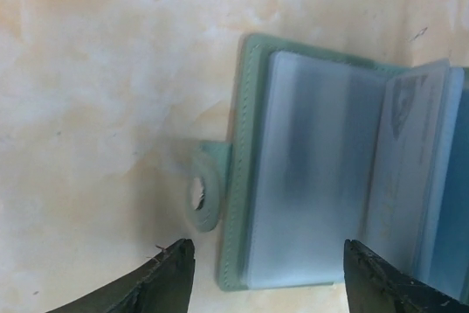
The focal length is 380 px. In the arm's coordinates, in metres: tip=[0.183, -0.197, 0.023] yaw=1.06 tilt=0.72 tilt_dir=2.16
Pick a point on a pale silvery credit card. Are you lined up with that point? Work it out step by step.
Pale silvery credit card: at (423, 90)
Where the gripper would land if lowered vertically: (256, 239)
Offset right in the image ≈ 0.046 m
Offset up in the image ≈ 0.060 m
Image right, in the arm's axes = (cos(yaw), sin(yaw)) = (cos(1.06), sin(1.06)) = (0.489, 0.872)
Image up, in the arm's axes = (-sin(yaw), cos(yaw)) = (-0.872, 0.489)
Move = offset right × image right + offset up × image up = 0.046 × (0.489, 0.872) + 0.060 × (-0.872, 0.489) = (-0.030, 0.069) m
Goal = tip + move = (0.183, -0.197) + (-0.030, 0.069) = (0.153, -0.128) m
Distance to move = √((-0.030)² + 0.069²) = 0.075 m
Lined up (within 0.02 m)? 0.075 ≥ 0.02, so no
